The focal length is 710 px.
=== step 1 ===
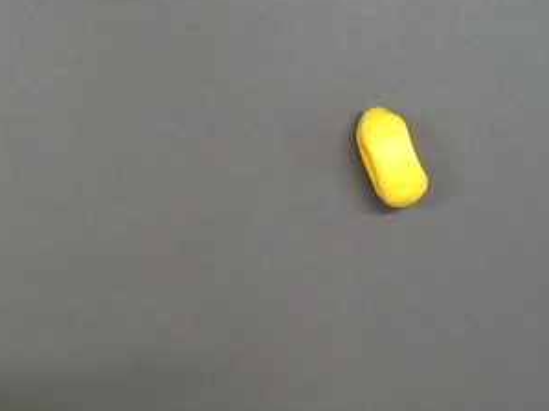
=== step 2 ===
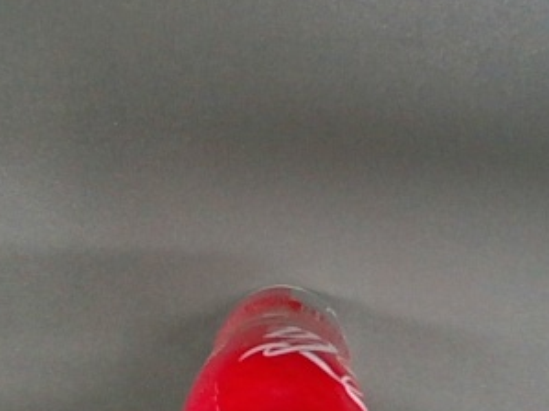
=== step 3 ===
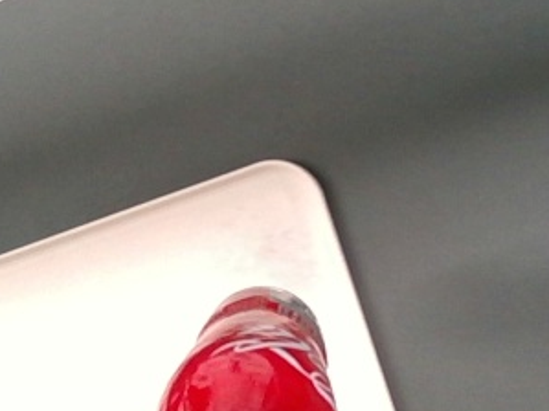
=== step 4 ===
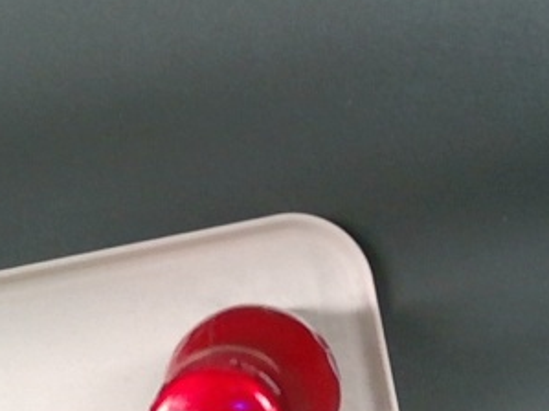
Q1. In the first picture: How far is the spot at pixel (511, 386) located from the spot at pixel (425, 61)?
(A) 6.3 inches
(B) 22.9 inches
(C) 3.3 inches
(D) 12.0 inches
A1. (D)

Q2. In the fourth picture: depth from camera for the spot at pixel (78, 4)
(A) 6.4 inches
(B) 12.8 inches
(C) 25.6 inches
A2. (B)

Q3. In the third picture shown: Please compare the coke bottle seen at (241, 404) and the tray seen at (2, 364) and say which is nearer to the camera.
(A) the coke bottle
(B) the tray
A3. (A)

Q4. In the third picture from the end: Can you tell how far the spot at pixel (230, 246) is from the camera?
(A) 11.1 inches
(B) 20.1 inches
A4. (A)

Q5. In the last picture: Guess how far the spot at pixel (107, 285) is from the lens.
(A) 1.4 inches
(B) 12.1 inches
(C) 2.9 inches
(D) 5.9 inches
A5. (B)

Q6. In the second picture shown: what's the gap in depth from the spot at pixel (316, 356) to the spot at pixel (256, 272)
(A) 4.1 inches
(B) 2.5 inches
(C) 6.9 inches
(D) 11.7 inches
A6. (A)

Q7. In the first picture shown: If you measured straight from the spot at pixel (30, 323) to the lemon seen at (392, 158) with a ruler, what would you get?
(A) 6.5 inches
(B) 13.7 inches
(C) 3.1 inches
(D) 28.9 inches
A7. (B)

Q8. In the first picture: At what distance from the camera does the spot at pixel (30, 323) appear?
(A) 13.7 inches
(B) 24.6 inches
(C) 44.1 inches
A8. (B)

